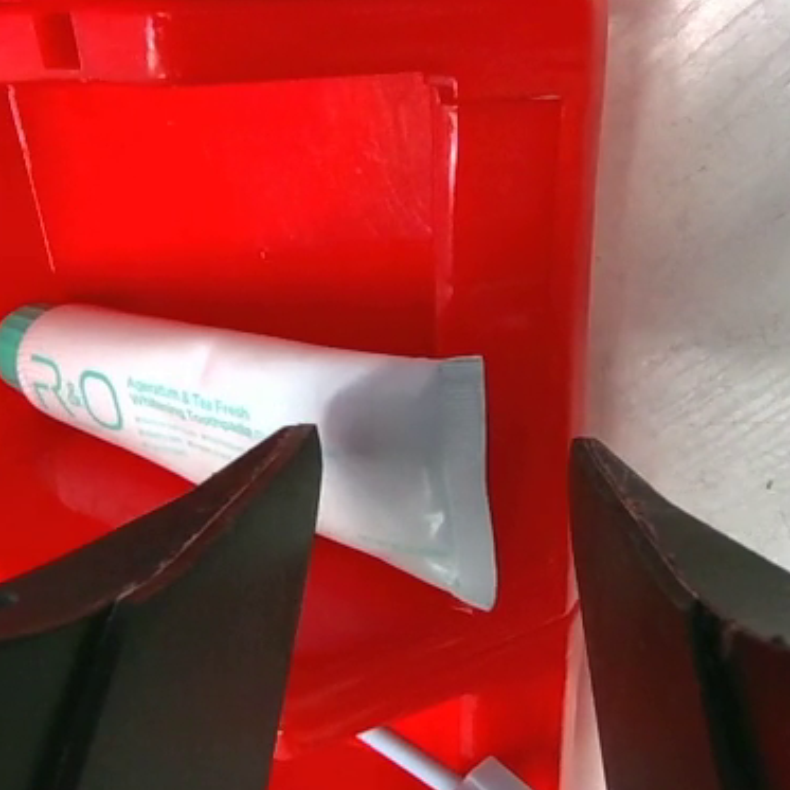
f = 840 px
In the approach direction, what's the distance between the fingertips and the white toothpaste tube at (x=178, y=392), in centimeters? Approx. 2.7 cm.
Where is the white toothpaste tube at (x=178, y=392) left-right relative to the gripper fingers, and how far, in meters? It's 0.059 m to the left.
